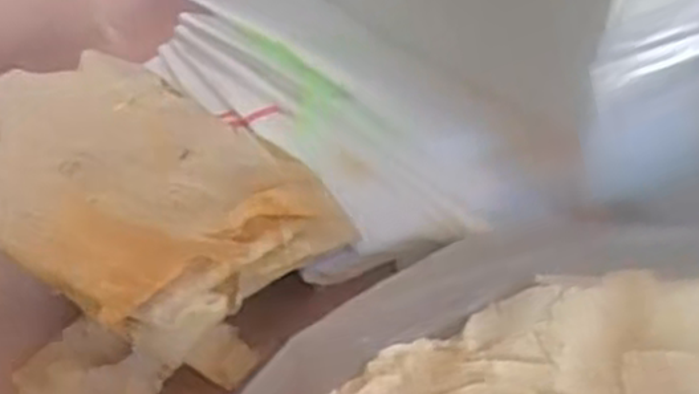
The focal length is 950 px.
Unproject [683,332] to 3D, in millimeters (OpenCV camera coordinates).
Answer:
(180, 73, 517)

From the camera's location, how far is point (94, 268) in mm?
611

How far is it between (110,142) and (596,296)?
382 mm

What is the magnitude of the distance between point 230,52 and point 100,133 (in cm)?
19.0

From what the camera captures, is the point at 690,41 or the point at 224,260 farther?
the point at 224,260

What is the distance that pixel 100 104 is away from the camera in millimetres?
765

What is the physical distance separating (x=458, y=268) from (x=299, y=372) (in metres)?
0.118

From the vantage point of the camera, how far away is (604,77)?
543mm

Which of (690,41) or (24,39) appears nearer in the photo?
(690,41)

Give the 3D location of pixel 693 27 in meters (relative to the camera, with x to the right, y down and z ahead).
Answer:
(0.195, -0.096, 0.540)

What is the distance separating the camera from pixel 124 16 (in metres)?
1.091

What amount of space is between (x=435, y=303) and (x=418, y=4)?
1.028 ft

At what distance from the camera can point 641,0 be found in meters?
0.497

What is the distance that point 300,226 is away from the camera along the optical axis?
2.174 ft

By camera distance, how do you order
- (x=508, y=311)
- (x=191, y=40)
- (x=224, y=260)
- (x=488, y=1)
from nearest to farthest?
(x=508, y=311) < (x=224, y=260) < (x=488, y=1) < (x=191, y=40)

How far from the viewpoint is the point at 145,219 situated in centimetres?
64.9

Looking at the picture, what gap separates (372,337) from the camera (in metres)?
0.545

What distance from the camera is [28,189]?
69.4cm

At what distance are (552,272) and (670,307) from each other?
0.068m

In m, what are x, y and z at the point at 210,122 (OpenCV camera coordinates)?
(-0.108, -0.057, 0.736)

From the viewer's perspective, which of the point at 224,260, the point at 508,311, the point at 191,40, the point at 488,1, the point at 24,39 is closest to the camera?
the point at 508,311

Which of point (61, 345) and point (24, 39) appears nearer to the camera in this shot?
point (61, 345)

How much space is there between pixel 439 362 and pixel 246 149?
0.256m
